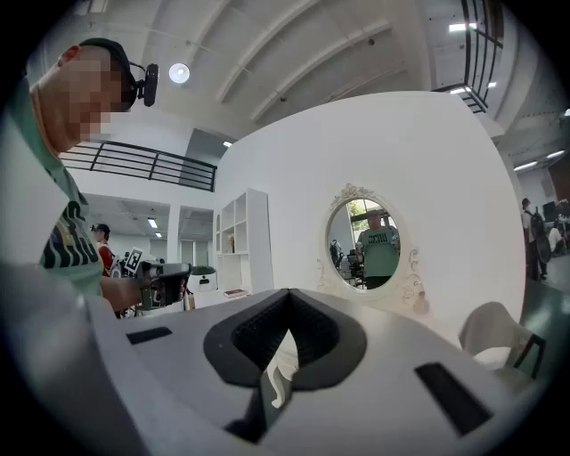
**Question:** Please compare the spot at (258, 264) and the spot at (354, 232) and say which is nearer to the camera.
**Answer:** spot at (354, 232)

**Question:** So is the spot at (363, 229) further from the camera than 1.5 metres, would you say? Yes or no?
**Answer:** no

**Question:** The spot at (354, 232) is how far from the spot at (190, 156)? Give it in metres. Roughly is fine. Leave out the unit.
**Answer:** 4.8

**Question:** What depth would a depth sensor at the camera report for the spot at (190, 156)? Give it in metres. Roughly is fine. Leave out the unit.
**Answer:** 3.4

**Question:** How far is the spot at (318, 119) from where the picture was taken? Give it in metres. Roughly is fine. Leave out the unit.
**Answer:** 1.1

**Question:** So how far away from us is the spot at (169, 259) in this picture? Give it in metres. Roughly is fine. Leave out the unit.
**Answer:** 2.2

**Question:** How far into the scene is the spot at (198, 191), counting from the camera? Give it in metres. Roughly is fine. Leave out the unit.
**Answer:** 3.0

